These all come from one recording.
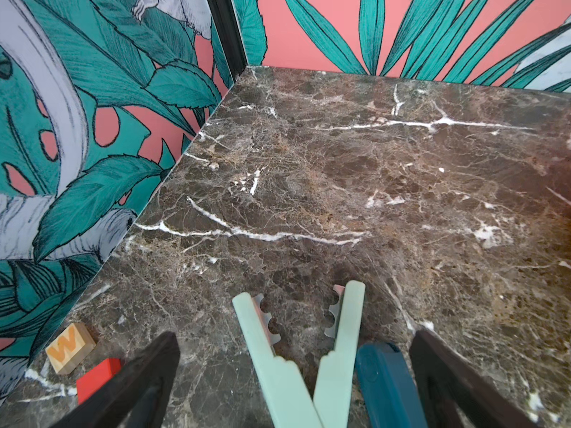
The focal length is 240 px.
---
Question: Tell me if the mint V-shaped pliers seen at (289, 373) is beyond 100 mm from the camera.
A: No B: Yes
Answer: B

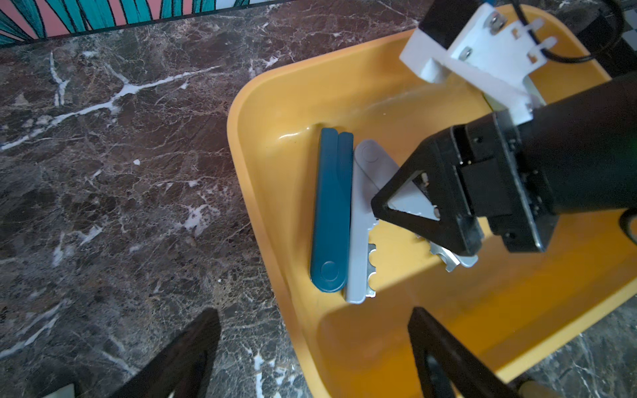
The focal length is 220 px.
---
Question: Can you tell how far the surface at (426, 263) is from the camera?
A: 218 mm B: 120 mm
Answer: A

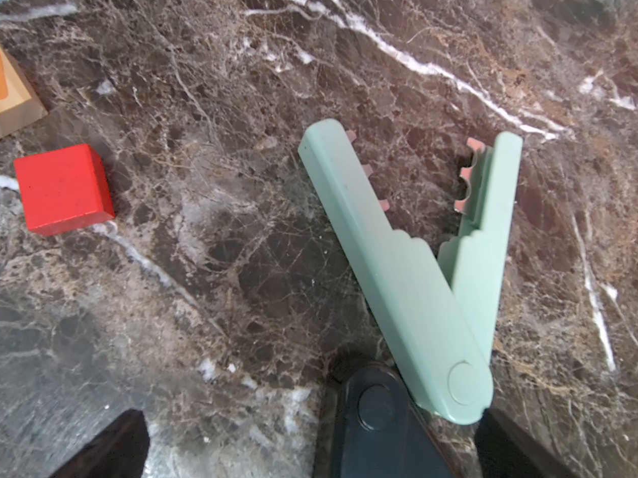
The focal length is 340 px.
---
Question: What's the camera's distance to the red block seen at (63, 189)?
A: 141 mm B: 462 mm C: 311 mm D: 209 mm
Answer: A

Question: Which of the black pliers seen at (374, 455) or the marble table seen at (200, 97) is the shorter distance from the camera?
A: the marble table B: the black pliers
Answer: B

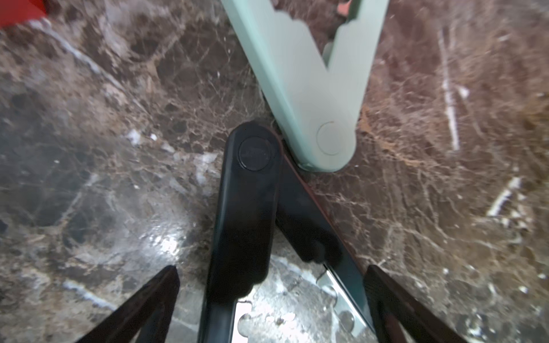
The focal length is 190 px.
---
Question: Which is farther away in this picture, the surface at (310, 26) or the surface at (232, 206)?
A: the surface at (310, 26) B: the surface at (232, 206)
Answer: A

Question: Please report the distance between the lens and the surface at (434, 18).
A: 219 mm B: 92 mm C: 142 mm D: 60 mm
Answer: C

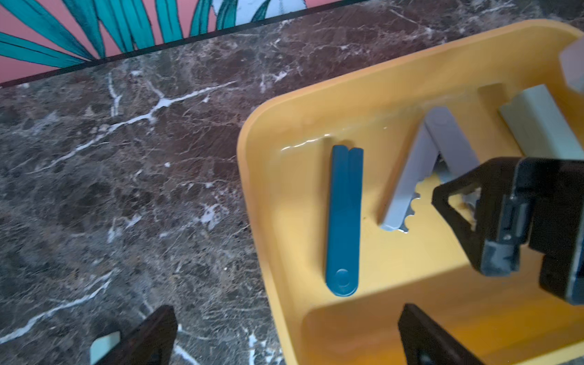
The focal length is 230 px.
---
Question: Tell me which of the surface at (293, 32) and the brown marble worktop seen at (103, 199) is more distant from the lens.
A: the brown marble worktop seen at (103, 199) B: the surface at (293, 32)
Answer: B

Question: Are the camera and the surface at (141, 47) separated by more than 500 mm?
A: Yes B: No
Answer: B

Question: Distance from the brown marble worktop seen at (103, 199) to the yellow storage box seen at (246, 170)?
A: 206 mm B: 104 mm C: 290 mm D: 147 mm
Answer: A

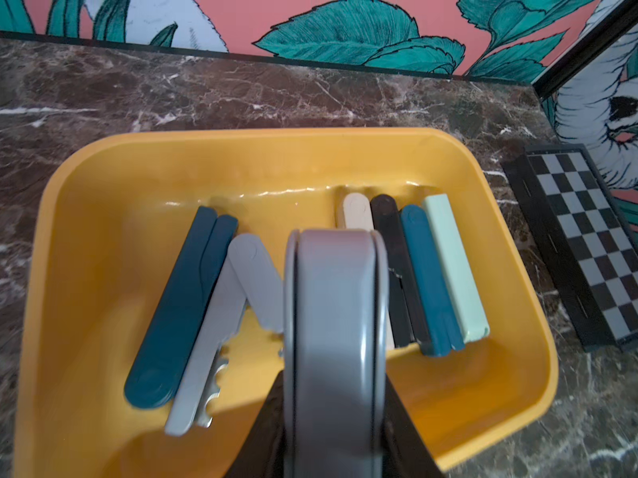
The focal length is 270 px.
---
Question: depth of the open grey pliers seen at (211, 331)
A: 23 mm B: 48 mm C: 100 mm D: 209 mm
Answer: D

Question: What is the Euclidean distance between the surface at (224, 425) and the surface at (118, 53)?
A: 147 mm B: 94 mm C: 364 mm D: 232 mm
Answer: C

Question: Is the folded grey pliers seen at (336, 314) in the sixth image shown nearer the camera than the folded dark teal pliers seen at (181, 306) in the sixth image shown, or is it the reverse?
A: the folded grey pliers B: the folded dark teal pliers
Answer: A

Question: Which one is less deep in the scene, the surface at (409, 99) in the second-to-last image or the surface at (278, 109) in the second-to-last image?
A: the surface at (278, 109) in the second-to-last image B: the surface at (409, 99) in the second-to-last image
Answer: A

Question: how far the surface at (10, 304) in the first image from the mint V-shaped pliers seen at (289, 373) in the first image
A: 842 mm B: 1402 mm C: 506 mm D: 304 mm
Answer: D

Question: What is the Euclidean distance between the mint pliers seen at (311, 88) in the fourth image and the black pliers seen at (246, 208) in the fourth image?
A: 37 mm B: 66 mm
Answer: B

